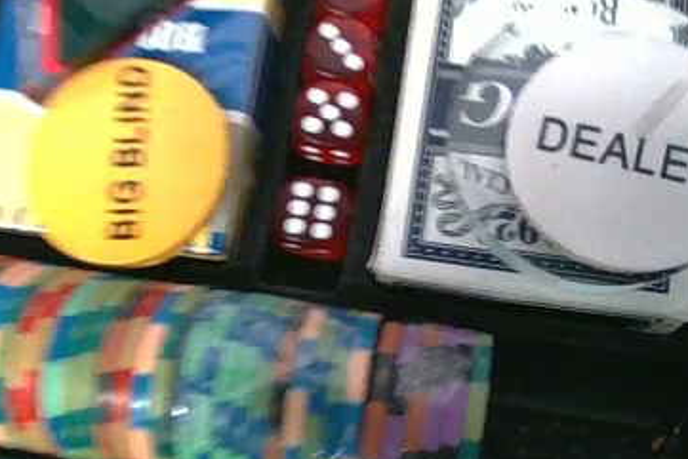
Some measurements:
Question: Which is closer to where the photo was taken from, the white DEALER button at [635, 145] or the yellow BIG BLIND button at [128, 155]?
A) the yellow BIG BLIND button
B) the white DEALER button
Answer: B) the white DEALER button

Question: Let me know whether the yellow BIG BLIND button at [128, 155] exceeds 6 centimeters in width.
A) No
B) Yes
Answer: A) No

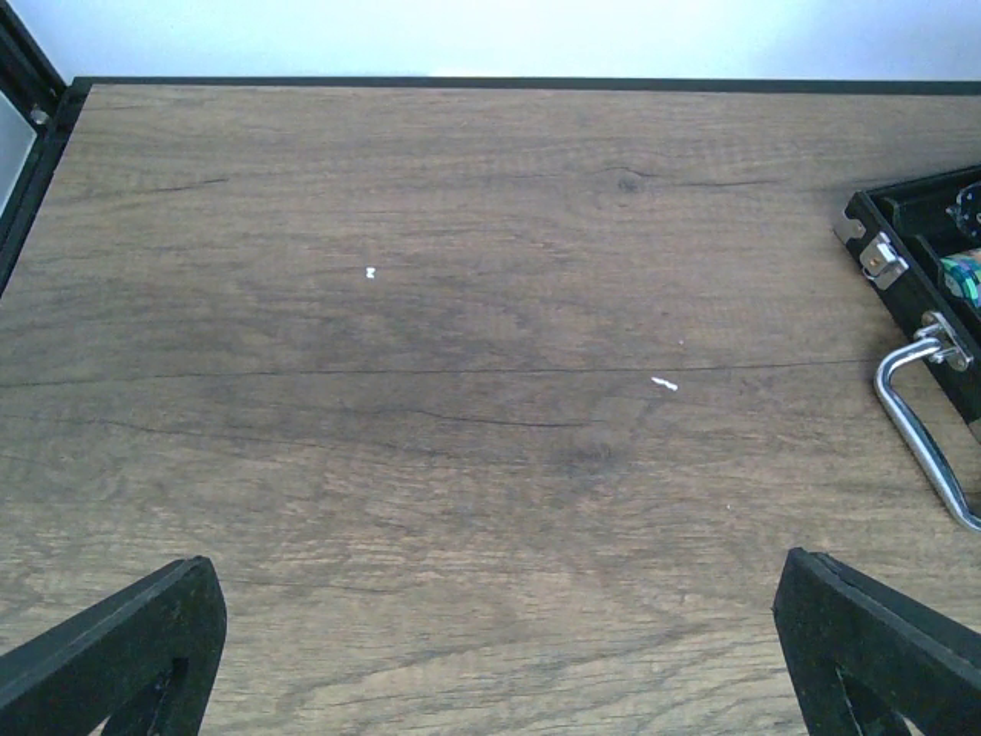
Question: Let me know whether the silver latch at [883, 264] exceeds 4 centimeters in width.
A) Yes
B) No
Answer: B) No

